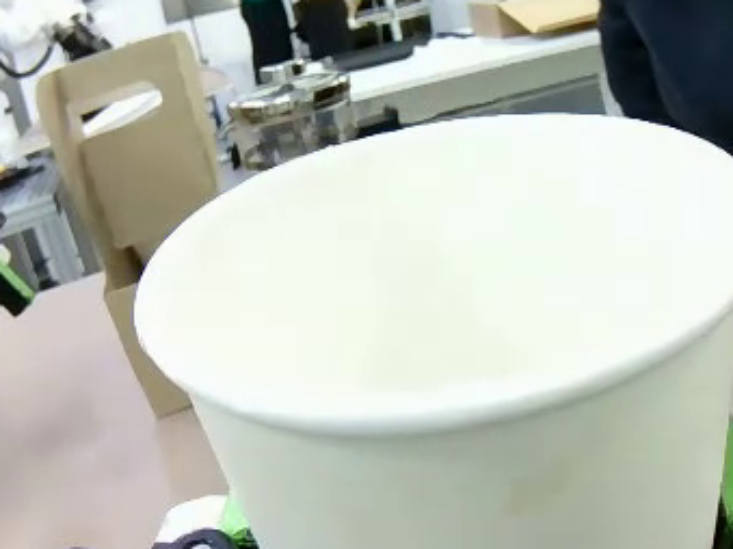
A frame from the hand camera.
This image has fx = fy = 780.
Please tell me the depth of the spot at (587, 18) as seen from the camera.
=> Approx. 1547 mm
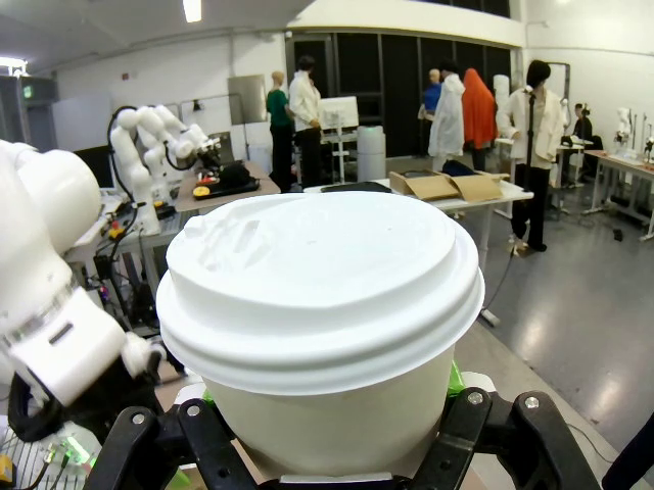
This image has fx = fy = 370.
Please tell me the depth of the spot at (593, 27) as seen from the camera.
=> Approx. 4218 mm
